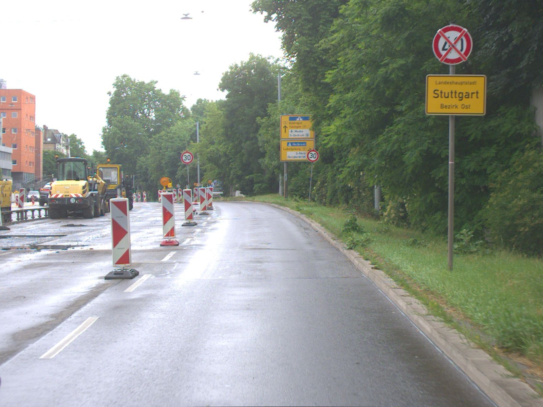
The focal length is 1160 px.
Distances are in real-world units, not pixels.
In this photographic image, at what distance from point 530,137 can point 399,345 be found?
1837 cm

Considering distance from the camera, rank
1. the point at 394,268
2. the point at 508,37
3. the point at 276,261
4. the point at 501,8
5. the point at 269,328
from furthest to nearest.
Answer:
1. the point at 501,8
2. the point at 508,37
3. the point at 276,261
4. the point at 394,268
5. the point at 269,328

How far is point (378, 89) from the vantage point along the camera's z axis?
98.3 feet

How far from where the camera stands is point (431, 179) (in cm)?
3170

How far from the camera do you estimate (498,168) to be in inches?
1103

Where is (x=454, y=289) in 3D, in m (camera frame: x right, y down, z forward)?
(2.20, 1.02, 13.94)

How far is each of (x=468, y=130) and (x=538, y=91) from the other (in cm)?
222

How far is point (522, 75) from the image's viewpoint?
27.3 metres

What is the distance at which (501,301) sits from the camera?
12.8 m

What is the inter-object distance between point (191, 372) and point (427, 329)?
3487mm

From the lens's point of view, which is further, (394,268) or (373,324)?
(394,268)

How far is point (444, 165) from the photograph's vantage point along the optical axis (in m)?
31.7

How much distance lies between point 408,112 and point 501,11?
16.0 feet

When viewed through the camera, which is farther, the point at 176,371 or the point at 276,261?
the point at 276,261

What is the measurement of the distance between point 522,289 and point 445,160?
1540 cm

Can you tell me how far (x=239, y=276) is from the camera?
18.2 meters

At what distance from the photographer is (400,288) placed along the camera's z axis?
1524cm

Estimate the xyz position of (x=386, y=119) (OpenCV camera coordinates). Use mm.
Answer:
(3018, -2200, 30611)

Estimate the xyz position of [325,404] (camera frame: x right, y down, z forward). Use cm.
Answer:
(38, 141, 818)

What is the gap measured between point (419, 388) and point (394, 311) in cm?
474

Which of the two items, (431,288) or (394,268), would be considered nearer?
(431,288)

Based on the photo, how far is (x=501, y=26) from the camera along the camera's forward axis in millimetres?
28798

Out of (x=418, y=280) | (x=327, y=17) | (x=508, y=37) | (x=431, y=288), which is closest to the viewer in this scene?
(x=431, y=288)
